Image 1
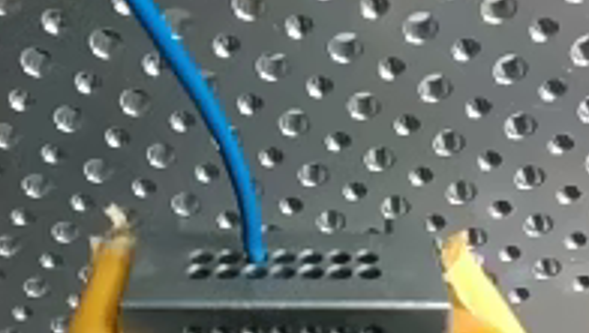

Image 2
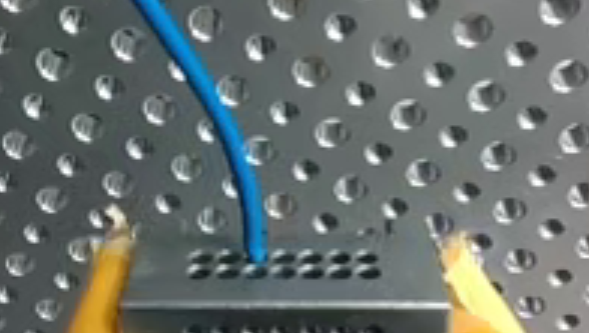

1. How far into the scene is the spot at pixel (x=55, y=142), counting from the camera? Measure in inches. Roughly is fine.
approximately 9 inches
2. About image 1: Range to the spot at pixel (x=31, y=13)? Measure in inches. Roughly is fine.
approximately 9 inches
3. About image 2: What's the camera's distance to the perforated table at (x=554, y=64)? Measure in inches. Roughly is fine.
approximately 9 inches
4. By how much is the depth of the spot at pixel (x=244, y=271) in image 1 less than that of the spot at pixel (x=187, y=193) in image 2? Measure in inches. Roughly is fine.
5 inches
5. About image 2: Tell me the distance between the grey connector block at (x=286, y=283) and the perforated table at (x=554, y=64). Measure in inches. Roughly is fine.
approximately 5 inches
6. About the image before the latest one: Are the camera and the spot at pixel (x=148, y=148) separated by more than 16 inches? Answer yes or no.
no
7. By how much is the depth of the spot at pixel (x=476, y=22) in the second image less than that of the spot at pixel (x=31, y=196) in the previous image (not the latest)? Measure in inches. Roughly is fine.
2 inches
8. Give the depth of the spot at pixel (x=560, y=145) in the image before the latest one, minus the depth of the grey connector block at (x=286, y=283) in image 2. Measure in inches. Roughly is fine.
6 inches
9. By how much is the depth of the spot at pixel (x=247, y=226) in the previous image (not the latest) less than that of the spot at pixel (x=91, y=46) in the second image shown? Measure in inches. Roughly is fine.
4 inches
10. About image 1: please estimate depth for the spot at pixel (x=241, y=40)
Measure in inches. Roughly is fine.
approximately 9 inches
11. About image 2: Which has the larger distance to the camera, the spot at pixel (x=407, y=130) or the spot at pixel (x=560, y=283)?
the spot at pixel (x=560, y=283)
